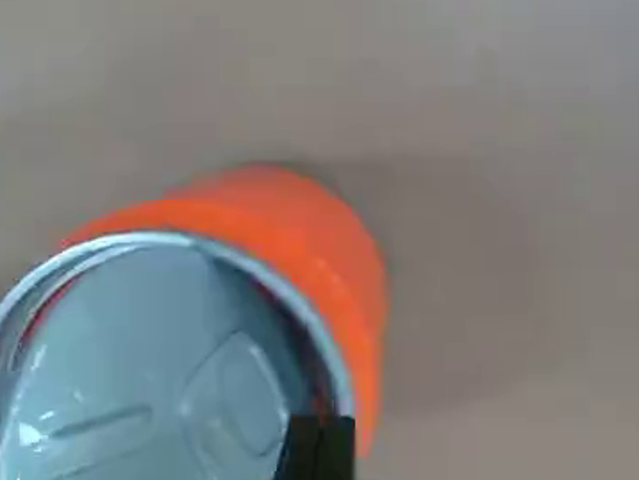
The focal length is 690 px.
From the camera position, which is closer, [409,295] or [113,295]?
[113,295]

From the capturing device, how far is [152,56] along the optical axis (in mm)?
469

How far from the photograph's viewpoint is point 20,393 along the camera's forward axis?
0.293 metres

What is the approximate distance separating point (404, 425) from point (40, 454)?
27.4 cm

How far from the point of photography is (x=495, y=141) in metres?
0.453

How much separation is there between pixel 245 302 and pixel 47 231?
27.5cm

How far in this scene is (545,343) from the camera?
475 mm

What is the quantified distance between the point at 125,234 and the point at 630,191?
1.093ft

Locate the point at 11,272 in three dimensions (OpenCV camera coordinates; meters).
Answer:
(-0.220, 0.022, 0.511)

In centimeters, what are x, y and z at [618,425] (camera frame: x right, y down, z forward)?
(21.1, 13.1, 48.0)

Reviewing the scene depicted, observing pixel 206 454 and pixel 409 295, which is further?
pixel 409 295

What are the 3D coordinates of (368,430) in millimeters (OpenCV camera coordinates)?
(23, 87, 318)

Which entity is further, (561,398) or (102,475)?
(561,398)

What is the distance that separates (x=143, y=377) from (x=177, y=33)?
10.45 inches

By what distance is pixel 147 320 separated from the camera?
283mm

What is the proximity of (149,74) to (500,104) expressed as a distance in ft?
0.781

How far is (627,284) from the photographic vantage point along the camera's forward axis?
1.512 ft

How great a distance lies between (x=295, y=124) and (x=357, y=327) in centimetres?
19.7

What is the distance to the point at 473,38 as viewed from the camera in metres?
0.443

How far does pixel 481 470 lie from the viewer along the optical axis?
1.636ft

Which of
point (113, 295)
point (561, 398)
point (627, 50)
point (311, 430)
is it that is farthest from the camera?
point (561, 398)

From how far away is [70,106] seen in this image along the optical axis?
48.2 cm

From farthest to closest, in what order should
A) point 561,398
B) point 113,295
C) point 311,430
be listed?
point 561,398
point 113,295
point 311,430
